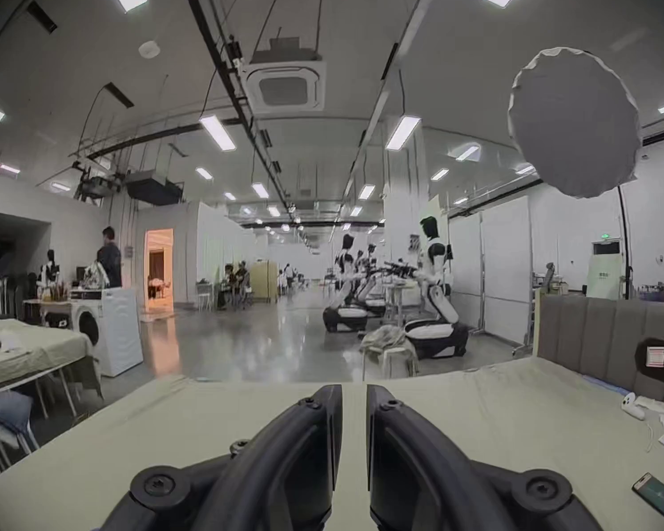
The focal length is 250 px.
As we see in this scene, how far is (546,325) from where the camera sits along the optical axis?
0.956 m

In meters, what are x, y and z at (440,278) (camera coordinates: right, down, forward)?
(1.105, 0.125, 2.419)

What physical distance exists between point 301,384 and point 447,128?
786.5 centimetres

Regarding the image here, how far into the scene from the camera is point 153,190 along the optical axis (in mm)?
5412

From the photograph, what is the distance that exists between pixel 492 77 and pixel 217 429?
6.595 m

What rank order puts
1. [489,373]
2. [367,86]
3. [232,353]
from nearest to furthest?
[489,373] → [232,353] → [367,86]

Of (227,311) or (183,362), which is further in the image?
(227,311)

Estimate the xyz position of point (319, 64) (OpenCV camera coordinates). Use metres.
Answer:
(-0.192, -2.281, 2.285)

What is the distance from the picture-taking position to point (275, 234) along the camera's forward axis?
8.390m

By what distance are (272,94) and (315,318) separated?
4.315 m

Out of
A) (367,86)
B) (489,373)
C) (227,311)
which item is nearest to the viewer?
(489,373)

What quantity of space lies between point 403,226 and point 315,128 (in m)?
3.794

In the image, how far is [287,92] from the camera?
2.749m

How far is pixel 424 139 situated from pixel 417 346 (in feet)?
22.085

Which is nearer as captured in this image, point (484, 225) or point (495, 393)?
point (495, 393)

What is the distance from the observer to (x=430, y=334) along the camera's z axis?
94.30 inches

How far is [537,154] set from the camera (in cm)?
103.5

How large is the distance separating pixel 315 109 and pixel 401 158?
11.987 ft

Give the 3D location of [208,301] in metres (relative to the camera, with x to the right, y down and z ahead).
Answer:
(-3.478, 0.951, 6.537)

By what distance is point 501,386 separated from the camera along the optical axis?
788mm

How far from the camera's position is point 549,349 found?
90.2 centimetres

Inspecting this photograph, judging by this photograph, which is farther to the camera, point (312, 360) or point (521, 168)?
point (521, 168)

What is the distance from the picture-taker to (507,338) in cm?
258.1
